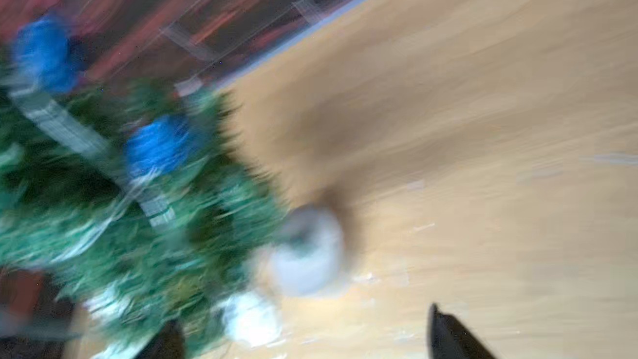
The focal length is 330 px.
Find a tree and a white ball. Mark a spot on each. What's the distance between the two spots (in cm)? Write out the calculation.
Tree: pixel (33, 202), depth ≈ 16.0 cm
White ball: pixel (253, 317), depth ≈ 18.4 cm
Difference across the image ≈ 12.2 cm
Depth difference = 18.4 - 16.0 = 2.4 cm
Distance = √(difference across the image² + depth difference²) = √(12.2² + 2.4²) = 12.4 cm
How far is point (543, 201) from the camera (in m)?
0.291
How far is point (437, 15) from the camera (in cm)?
43.7
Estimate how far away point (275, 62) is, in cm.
62.6
